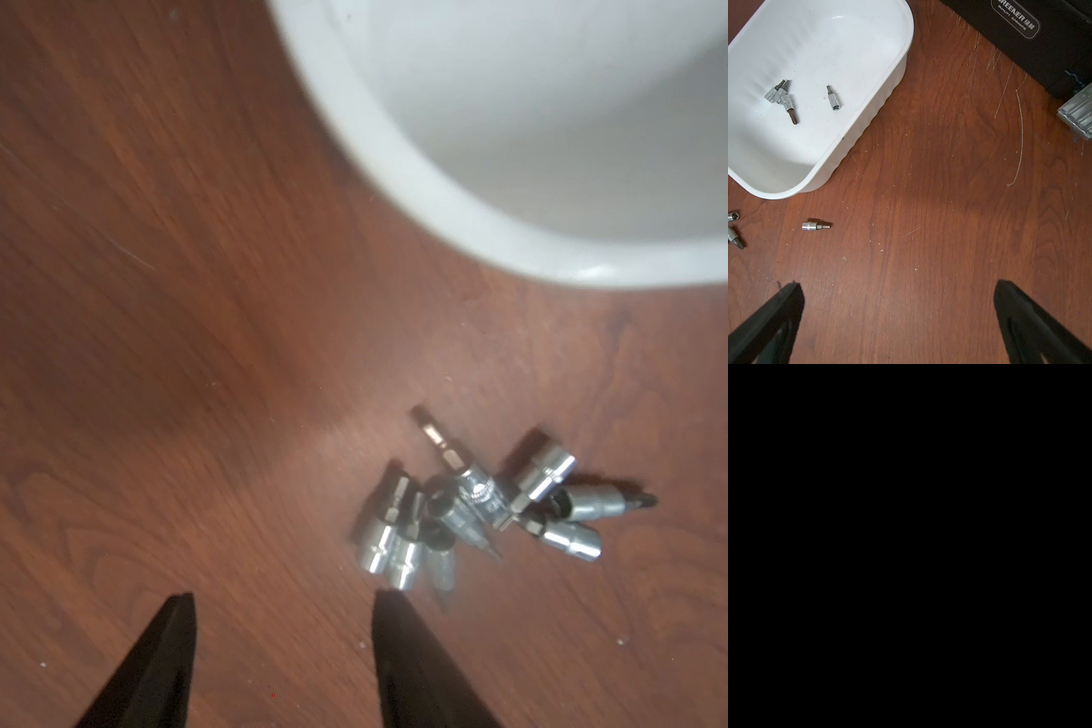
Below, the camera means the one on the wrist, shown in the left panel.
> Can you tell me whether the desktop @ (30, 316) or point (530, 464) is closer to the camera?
the desktop @ (30, 316)
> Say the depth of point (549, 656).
18.4 cm
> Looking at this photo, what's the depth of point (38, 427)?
12.0 cm
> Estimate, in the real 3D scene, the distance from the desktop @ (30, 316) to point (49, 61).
6.6 cm
